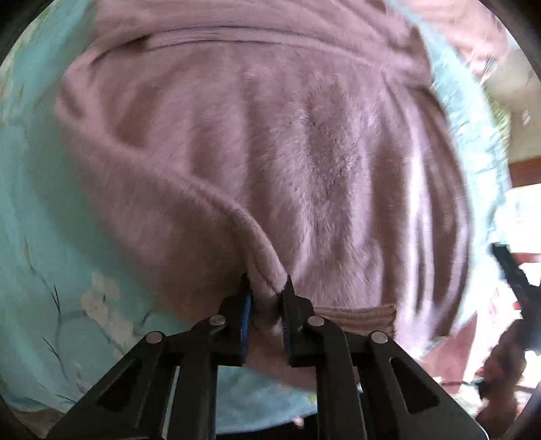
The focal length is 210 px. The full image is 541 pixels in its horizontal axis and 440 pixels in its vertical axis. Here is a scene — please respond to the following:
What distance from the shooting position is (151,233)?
13.0 cm

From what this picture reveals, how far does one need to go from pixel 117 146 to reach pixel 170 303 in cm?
12.8

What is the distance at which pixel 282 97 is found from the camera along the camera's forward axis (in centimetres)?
15.9

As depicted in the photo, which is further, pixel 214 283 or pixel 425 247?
pixel 425 247

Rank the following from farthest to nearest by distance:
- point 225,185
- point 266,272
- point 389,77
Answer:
point 389,77 > point 225,185 > point 266,272

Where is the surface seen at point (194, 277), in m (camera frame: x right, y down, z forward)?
(-0.050, 0.034, 0.136)

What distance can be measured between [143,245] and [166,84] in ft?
0.46

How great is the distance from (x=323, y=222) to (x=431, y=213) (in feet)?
0.53

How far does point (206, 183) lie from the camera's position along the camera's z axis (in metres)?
0.14

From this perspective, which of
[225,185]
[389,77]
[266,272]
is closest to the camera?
[266,272]

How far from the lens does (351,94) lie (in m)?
0.18

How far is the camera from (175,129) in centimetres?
13.9

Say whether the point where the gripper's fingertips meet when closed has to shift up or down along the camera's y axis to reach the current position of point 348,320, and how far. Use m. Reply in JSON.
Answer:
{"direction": "down", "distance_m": 0.034}

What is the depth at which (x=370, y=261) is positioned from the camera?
0.556 ft

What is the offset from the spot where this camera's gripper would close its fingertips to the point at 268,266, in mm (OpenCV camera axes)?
(1, -14, -21)

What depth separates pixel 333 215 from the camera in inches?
6.38

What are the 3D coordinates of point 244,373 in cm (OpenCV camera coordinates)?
(-1.9, 12.2, 14.3)

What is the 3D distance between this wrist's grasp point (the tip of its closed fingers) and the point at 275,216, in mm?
49

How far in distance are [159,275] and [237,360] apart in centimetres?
9.9

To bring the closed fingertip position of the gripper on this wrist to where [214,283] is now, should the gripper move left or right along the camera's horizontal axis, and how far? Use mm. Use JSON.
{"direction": "left", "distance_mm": 35}

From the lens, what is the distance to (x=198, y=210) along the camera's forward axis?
12.6cm

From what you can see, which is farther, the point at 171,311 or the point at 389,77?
the point at 389,77

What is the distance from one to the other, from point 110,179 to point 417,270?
30.3cm

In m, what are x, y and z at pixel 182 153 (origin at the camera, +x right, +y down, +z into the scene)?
(-0.063, -0.055, 0.141)

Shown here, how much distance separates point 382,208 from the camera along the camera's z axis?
0.18m

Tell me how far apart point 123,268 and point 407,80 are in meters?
0.44
